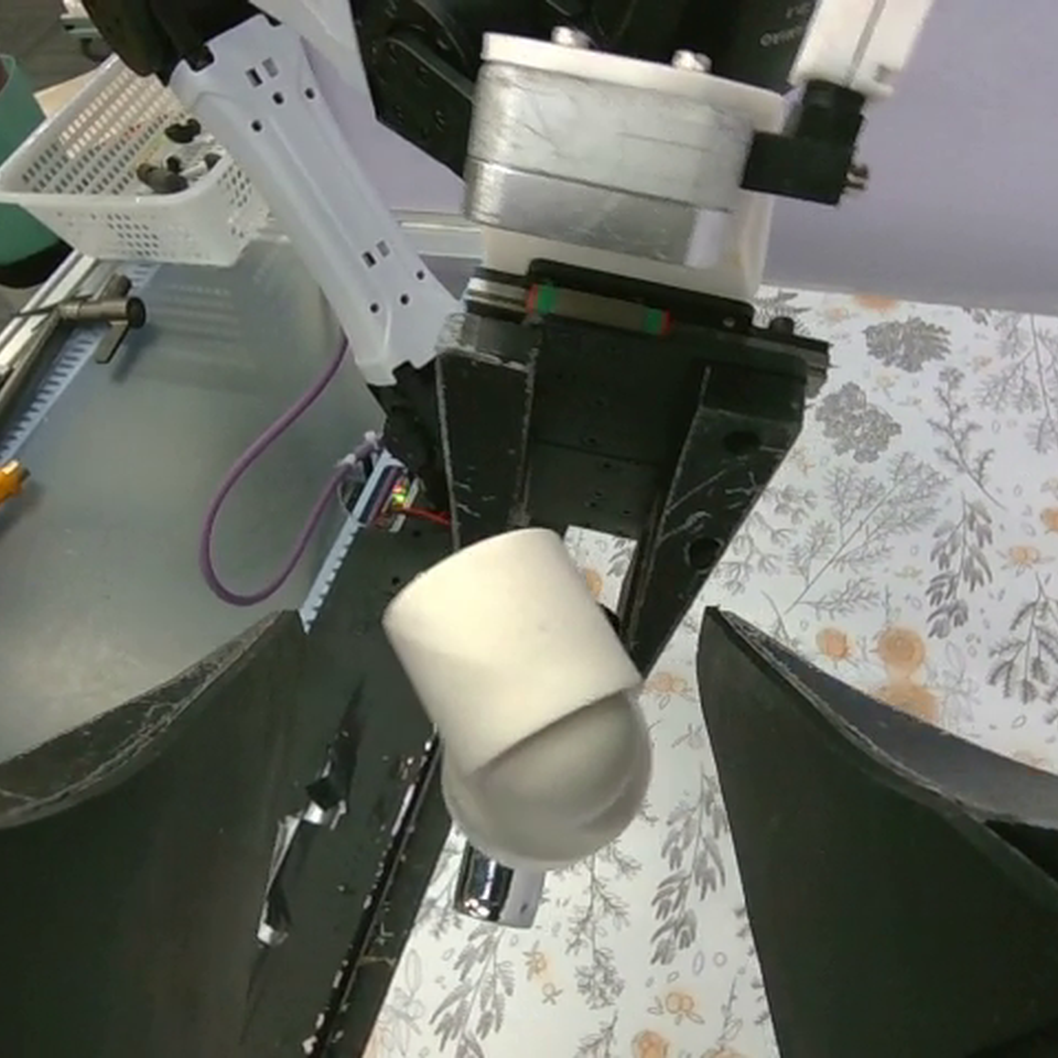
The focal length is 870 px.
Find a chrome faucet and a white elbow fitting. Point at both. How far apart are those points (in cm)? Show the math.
Chrome faucet: pixel (499, 893), depth ~ 21.5 cm
White elbow fitting: pixel (512, 660), depth ~ 13.0 cm
Difference in the image plane ~ 7.1 cm
Depth difference = 21.5 - 13.0 = 8.5 cm
Straight-line distance = sqrt(difference in the image plane**2 + depth difference**2) = sqrt(7.1**2 + 8.5**2) = 11.1 cm
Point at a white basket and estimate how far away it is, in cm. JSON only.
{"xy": [71, 175], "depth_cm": 89.2}
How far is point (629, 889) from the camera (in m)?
0.471
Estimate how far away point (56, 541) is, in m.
0.686
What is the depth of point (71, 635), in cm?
63.0
